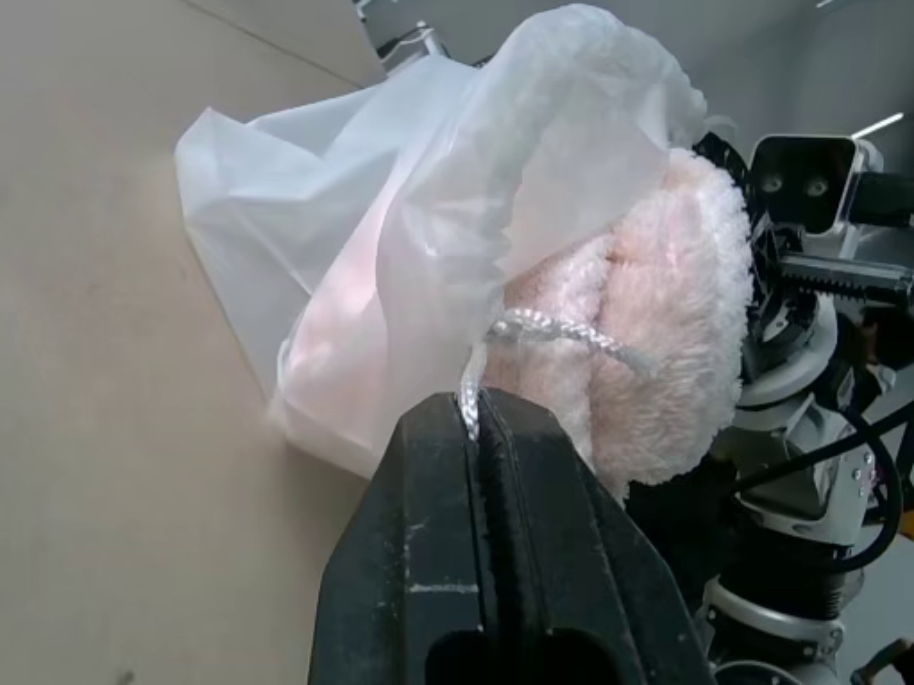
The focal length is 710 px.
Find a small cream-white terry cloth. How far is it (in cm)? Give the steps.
Pixel: (660, 281)
Edges: (570, 247), (737, 392)
Size in pixels = √((737 - 570)² + (392 - 247)²) = 221 px
True size ≈ 3.9 cm
Depth = focal length × true size / size in pixels = 710 × 3.9 / 221 = 12.5 cm
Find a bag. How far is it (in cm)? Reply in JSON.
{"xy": [423, 244], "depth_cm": 10.1}
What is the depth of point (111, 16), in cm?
23.9
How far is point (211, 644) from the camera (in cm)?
17.6
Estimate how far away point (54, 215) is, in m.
0.184
